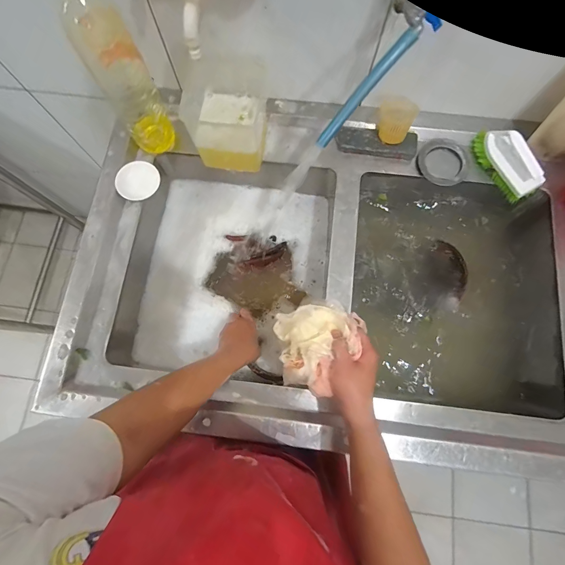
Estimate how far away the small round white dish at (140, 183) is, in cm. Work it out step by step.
Edges: (114, 181), (160, 181)
Real size ~ 9.6 cm
Size in pixels = 160 - 114 = 46 px
Focal length ~ 310 px
Distance from the camera = focal length * real size / size in pixels = 310 * 9.6 / 46 = 64.7 cm
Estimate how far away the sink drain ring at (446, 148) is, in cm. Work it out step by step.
Edges: (415, 162), (466, 162)
Real size ~ 10.9 cm
Size in pixels = 466 - 415 = 51 px
Distance from the camera = focal length * real size / size in pixels = 310 * 10.9 / 51 = 66.3 cm
